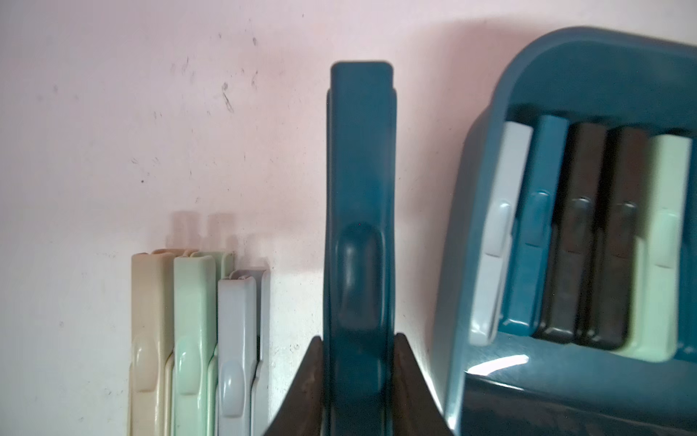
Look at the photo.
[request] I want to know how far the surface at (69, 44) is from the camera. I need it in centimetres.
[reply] 19.8 centimetres
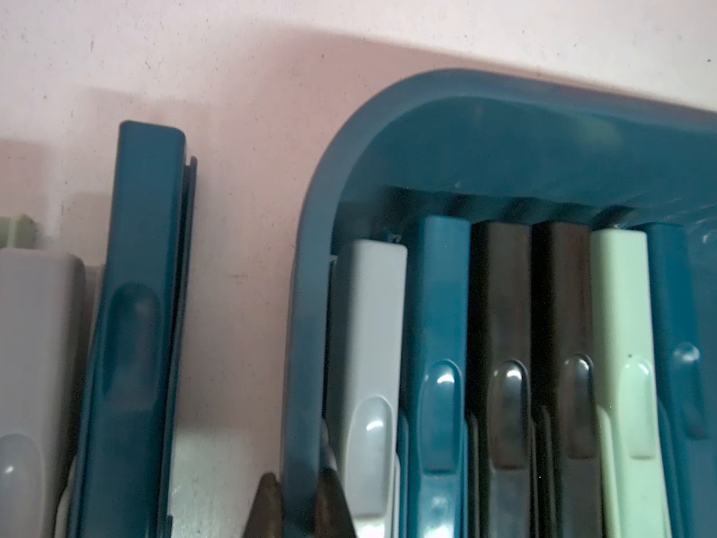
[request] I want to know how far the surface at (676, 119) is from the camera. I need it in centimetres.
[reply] 14.2 centimetres
